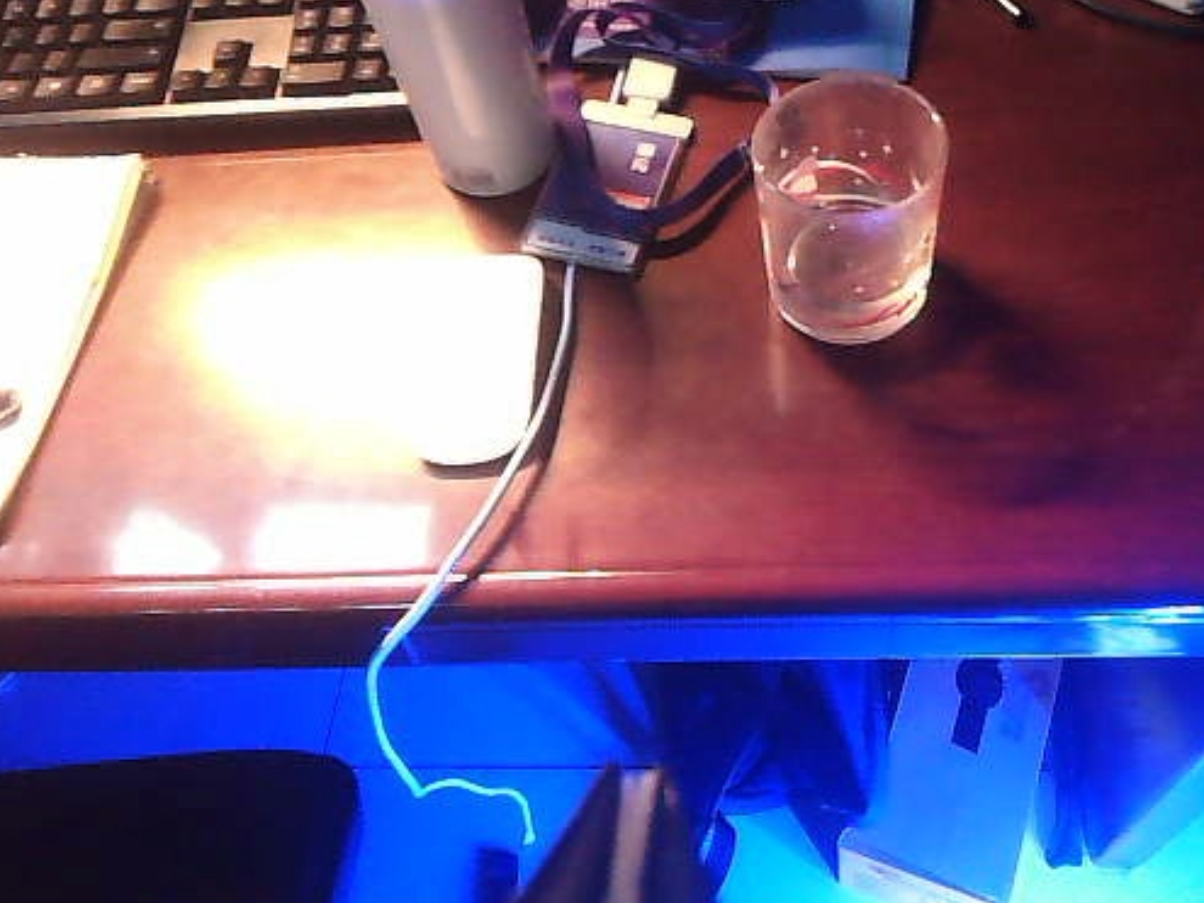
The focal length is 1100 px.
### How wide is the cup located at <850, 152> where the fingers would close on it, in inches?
I'd say 2.8 in.

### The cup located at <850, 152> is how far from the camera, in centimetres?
Maybe 48.8 cm.

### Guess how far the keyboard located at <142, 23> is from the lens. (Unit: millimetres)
Looks like 616 mm.

